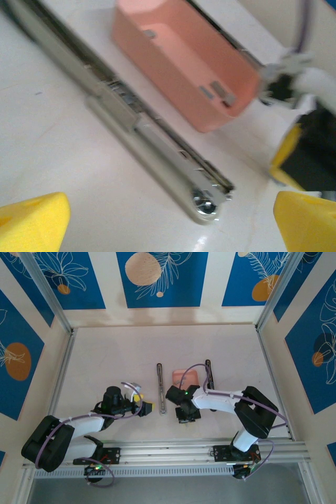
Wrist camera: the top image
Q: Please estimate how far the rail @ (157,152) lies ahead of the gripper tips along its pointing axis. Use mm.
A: ~77 mm
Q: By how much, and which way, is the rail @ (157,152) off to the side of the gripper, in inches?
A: left 0.4 in
